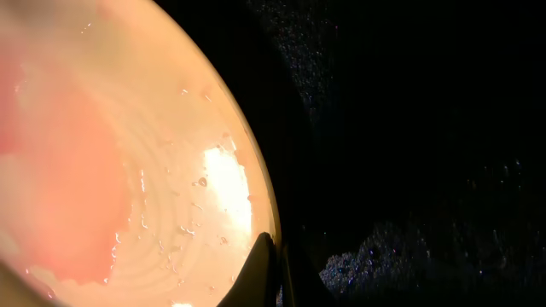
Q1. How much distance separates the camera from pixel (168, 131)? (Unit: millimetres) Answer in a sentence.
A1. Pixel (168, 131) sits 109 millimetres from the camera.

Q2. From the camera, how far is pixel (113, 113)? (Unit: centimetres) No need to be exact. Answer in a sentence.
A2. Along the camera's viewing axis, pixel (113, 113) is 11 centimetres out.

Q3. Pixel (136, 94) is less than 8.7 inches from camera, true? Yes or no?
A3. yes

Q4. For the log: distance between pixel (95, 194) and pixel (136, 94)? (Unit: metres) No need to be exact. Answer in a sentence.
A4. The vector from pixel (95, 194) to pixel (136, 94) has a length of 0.05 metres.

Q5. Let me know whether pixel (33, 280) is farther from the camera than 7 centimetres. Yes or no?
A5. yes

